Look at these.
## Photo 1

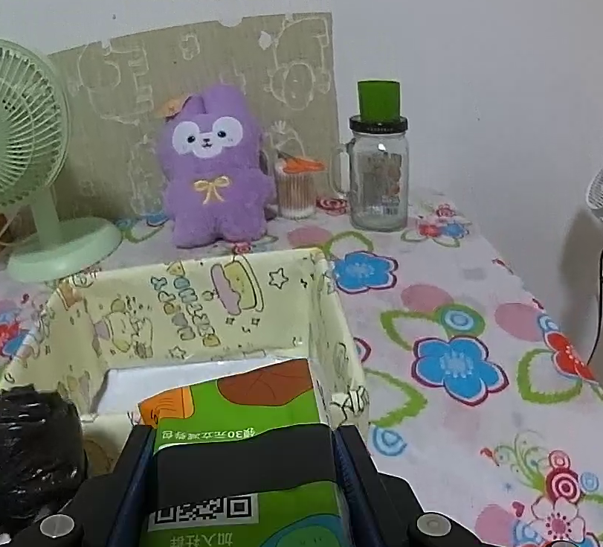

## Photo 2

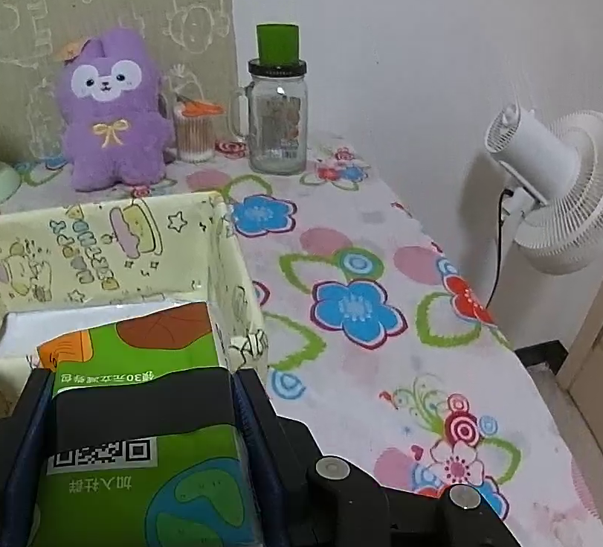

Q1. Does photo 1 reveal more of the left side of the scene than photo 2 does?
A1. Yes

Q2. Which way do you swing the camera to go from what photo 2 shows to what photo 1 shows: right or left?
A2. Left

